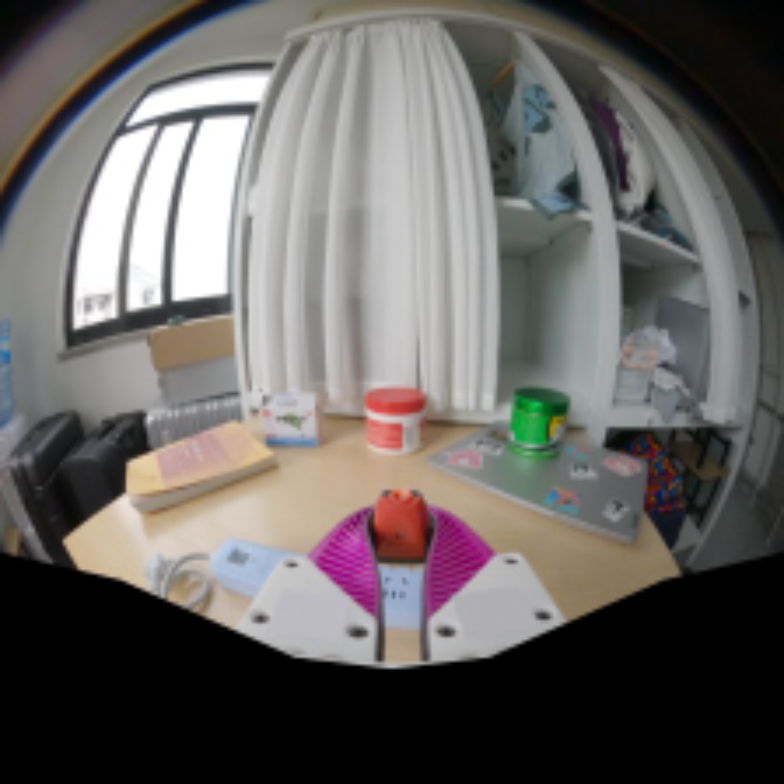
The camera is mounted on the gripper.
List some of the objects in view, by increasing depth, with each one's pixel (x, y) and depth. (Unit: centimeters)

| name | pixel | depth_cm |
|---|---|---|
| white power strip | [243, 568] | 19.9 |
| gray laptop | [596, 491] | 30.8 |
| yellow book | [166, 477] | 33.0 |
| green jar | [537, 425] | 39.9 |
| white jar with red lid | [393, 418] | 45.4 |
| small white box | [295, 418] | 49.6 |
| small white box | [631, 386] | 51.5 |
| white curtain | [372, 257] | 53.5 |
| cardboard box | [197, 341] | 76.3 |

